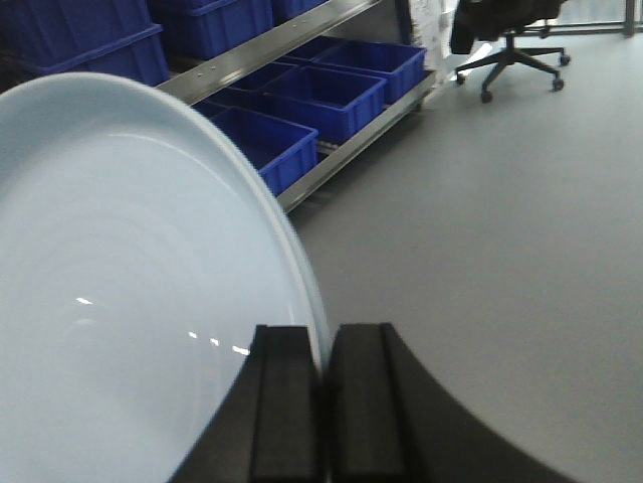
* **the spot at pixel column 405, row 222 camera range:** 195 cm
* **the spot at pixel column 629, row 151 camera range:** 196 cm
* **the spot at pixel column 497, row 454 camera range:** 7 cm
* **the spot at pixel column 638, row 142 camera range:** 200 cm
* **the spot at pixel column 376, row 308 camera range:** 159 cm
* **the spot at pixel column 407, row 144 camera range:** 253 cm
